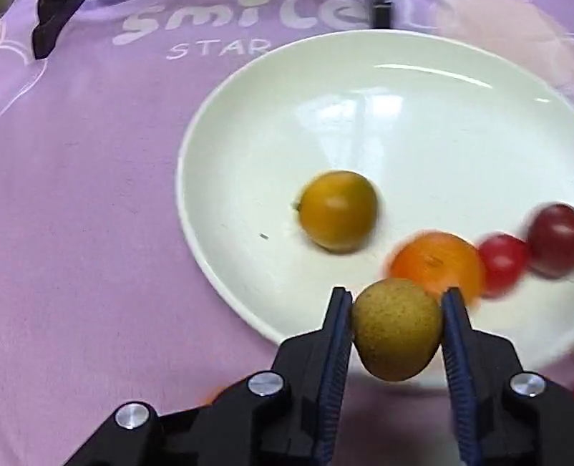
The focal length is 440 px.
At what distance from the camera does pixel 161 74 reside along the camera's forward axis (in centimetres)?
32.1

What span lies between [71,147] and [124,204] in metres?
0.076

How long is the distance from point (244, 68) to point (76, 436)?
23.5 cm

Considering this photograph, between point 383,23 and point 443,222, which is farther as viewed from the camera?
point 383,23

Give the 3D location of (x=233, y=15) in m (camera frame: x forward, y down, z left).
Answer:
(0.366, -0.194, 0.057)

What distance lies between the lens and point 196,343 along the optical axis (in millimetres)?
207

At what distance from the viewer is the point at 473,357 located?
8.5 cm

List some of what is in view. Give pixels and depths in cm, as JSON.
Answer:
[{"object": "dark red fruit", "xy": [557, 238], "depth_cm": 18.1}, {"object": "white oval plate", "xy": [401, 109], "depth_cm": 28.2}, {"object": "yellow-green fruit", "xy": [338, 211], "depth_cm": 20.1}, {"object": "purple tablecloth", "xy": [42, 223], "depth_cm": 25.0}, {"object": "small yellow-brown fruit", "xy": [396, 330], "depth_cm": 10.8}, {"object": "small red tomato", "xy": [503, 262], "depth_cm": 18.4}]

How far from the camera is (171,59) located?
330mm

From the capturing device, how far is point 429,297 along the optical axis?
0.371ft

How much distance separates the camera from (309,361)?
0.093 meters

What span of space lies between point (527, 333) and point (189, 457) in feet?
0.552

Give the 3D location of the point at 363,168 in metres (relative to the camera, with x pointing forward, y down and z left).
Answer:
(0.256, -0.038, -0.045)

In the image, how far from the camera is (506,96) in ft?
0.894

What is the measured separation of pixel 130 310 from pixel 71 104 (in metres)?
0.188

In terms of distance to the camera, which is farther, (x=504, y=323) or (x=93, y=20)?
(x=93, y=20)

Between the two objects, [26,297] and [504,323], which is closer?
[504,323]

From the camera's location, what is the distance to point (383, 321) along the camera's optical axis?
110 millimetres
